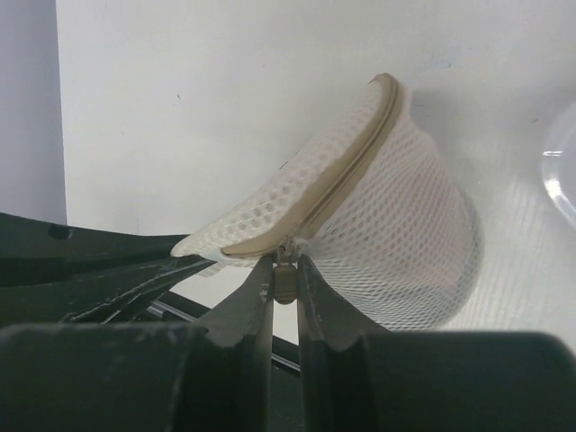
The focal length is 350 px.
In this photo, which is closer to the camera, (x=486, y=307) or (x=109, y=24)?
(x=486, y=307)

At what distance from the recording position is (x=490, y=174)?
0.904ft

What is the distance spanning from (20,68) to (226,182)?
481 millimetres

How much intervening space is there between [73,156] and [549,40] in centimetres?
64.9

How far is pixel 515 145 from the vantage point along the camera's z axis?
264 millimetres

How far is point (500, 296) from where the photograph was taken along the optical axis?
0.930 feet

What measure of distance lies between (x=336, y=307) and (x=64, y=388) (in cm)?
6.6

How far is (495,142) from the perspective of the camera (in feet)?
0.89

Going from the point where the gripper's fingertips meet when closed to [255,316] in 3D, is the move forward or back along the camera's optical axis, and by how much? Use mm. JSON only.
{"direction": "back", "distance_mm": 66}

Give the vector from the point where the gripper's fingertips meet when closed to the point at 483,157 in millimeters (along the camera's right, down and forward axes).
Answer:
(156, -67, 127)

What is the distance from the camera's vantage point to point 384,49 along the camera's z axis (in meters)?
0.30

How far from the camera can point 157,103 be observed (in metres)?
0.46

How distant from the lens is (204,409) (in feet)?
0.13

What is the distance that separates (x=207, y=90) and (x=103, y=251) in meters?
0.30

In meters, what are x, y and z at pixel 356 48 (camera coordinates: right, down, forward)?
(0.061, -0.156, 0.316)

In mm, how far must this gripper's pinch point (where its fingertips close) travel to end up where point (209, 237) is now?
42

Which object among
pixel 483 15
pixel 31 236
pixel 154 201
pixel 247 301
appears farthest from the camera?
pixel 154 201

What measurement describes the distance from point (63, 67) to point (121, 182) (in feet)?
0.75

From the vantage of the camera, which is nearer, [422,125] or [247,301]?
[247,301]

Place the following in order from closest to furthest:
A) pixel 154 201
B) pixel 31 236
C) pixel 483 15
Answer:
1. pixel 31 236
2. pixel 483 15
3. pixel 154 201

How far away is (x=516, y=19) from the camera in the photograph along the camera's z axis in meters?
0.25

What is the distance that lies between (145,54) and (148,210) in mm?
210

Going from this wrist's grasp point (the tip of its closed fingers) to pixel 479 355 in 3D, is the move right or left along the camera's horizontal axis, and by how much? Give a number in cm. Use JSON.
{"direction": "right", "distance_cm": 1.9}

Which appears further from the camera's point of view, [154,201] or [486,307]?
[154,201]

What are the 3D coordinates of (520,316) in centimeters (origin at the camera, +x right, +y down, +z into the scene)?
(18.5, 7.6, 27.8)

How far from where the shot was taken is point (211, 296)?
0.46 metres

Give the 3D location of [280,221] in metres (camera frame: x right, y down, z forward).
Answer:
(-0.004, 0.000, 0.145)
